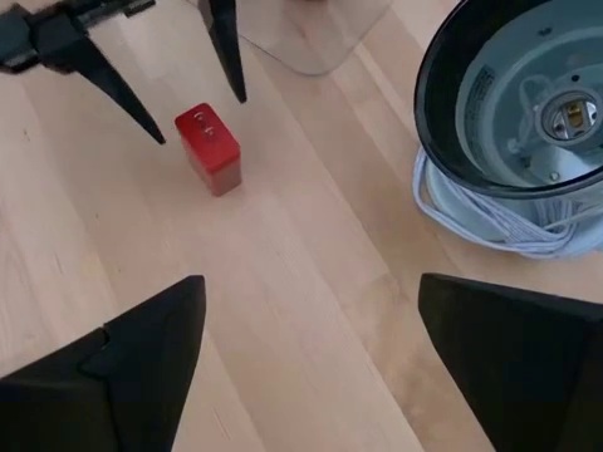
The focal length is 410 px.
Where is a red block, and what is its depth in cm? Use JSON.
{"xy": [210, 143], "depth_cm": 27.4}
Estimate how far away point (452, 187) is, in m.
0.31
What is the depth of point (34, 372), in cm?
6.0
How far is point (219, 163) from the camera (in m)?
0.27
